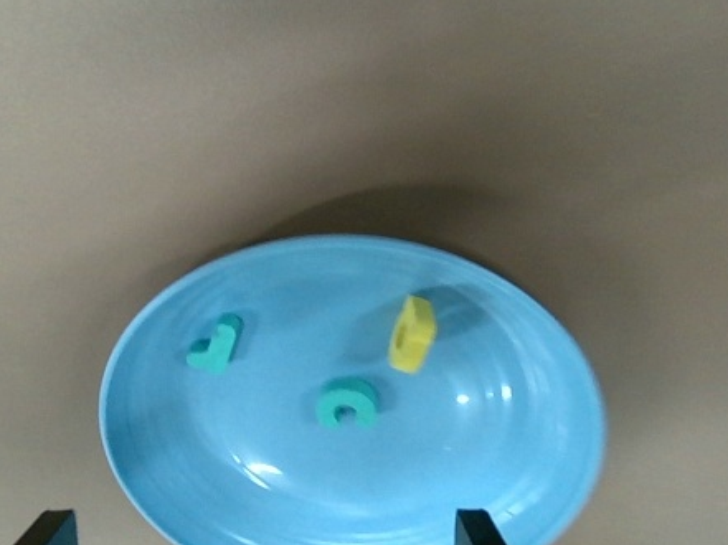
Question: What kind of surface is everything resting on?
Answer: Everything rests on a plain grayish-brown surface.

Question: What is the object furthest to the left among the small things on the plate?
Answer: It is a small teal piece shaped like a heart or a letter.

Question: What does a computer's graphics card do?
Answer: It processes and produces the images shown on the screen.

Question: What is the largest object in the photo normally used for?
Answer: It is a plate, normally used for serving or holding food.

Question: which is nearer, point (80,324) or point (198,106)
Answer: point (198,106)

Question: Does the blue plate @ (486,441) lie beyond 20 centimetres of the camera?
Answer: yep

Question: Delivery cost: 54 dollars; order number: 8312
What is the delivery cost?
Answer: 54 dollars

